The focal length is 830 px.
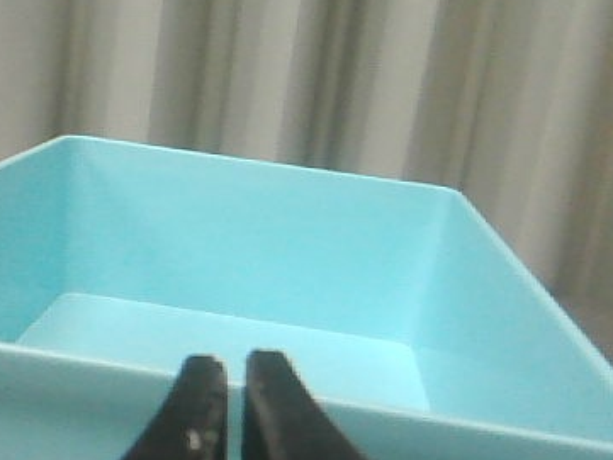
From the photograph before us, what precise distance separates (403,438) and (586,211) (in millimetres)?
541

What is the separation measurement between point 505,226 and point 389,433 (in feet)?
1.670

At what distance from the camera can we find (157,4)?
0.623 m

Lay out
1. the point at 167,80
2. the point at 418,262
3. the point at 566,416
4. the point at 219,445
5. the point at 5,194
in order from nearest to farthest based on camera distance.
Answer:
the point at 219,445
the point at 566,416
the point at 5,194
the point at 418,262
the point at 167,80

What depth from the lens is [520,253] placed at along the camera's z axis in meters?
0.686

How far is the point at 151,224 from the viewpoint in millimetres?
497

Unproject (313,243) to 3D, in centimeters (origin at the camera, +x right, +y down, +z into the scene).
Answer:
(0.4, 0.8, 50.0)

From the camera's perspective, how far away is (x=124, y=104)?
0.646m

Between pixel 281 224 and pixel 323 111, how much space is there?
207mm

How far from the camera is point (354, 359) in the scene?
48.1 centimetres

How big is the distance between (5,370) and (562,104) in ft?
1.779

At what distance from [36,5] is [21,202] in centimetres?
27.4

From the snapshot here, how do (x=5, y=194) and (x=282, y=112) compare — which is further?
(x=282, y=112)

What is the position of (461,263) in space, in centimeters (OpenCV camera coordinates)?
(7.7, 1.7, 42.7)

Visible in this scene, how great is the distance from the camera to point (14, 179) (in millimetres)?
393

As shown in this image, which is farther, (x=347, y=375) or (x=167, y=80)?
(x=167, y=80)

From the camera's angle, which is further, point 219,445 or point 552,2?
point 552,2

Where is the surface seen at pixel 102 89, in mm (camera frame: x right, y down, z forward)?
(-162, -112, 654)

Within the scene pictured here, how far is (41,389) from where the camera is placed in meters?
0.203

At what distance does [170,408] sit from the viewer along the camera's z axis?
3.64 inches

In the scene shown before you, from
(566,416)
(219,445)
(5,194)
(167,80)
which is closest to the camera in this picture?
(219,445)

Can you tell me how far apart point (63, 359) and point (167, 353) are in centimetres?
24.3

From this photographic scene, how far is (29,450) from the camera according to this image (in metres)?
0.209
